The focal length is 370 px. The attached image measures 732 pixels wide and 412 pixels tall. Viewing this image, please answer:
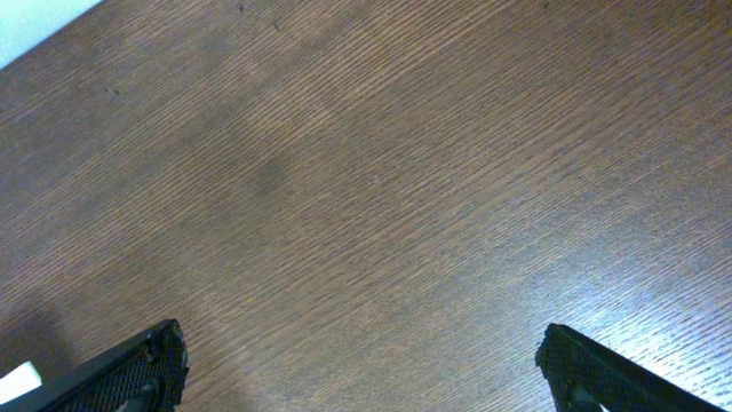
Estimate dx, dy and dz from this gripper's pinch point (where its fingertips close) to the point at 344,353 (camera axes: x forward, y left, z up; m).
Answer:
(0.127, 0.010, -0.054)

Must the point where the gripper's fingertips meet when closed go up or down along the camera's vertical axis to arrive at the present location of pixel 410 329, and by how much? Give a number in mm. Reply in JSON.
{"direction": "down", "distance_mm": 39}

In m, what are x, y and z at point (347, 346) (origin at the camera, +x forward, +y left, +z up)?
(0.221, 0.009, -0.085)

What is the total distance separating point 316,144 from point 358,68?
53 mm

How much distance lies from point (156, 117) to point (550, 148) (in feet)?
0.797

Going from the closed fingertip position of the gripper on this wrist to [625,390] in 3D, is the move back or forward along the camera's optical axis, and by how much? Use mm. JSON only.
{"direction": "back", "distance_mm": 29}

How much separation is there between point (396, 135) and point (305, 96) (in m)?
0.060

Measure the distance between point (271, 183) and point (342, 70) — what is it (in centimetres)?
8.2

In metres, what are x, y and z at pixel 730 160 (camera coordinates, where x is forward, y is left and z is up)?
(0.209, -0.209, 0.025)

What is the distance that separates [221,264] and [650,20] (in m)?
0.293

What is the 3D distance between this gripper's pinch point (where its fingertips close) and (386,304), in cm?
12.9

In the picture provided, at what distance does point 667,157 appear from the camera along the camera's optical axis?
211mm

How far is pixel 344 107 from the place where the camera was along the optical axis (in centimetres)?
22.6

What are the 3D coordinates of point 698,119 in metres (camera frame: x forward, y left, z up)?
(0.211, -0.192, 0.049)

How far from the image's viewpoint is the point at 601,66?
21.5 centimetres

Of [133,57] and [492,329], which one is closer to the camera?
[492,329]

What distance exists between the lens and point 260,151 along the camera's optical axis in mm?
229

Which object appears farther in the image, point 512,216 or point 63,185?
point 63,185

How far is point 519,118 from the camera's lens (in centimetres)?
21.8

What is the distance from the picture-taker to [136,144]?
234 mm

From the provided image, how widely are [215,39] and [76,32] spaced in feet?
0.311

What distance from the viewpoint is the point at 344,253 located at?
223mm

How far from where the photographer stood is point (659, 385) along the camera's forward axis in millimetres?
63

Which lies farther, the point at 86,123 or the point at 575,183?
the point at 86,123

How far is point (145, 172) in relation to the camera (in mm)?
233
